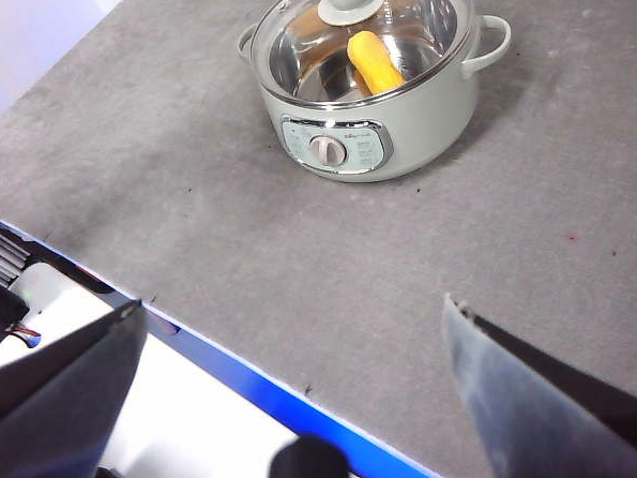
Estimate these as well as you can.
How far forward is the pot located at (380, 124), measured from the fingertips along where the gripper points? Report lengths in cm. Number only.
34.9

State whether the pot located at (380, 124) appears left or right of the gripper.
right

